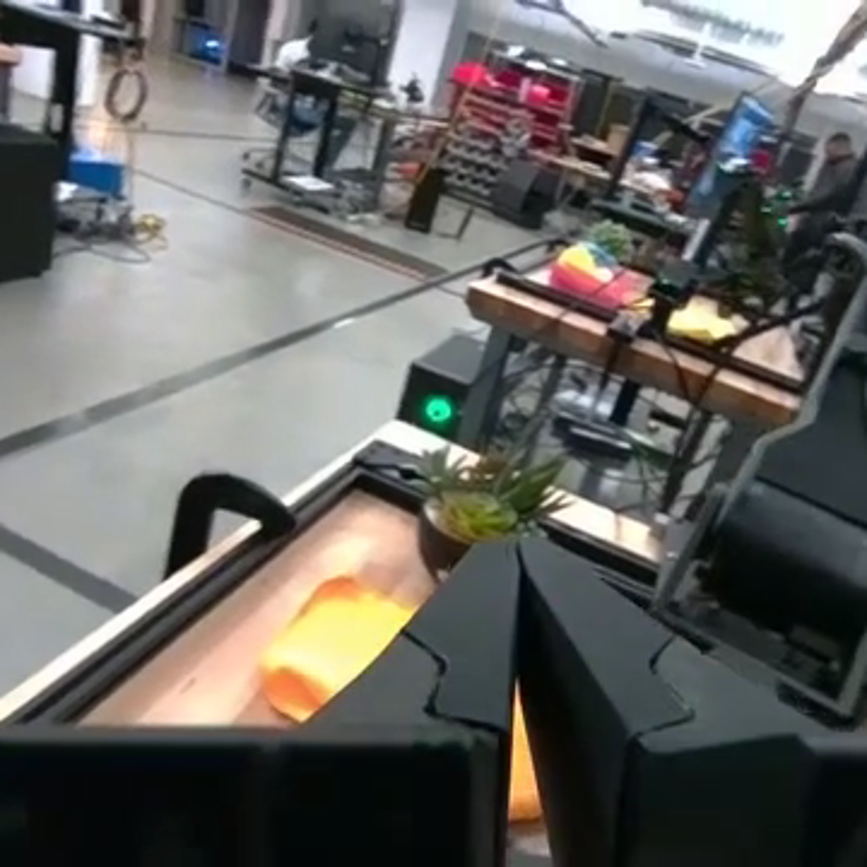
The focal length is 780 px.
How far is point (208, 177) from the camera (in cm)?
567.5
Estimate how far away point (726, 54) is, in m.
4.842
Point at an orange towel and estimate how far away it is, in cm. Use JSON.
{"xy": [345, 624], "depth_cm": 57.5}
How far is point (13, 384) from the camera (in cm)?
251.9
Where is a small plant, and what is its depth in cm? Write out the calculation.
Pixel: (490, 494)
Endpoints: (429, 494), (559, 494)
Apparent span = 559 − 429 = 130 px
Actual span ≈ 11.6 cm
Distance from the camera = focal length × actual span / apparent span = 780 × 11.6 / 130 = 69.6 cm
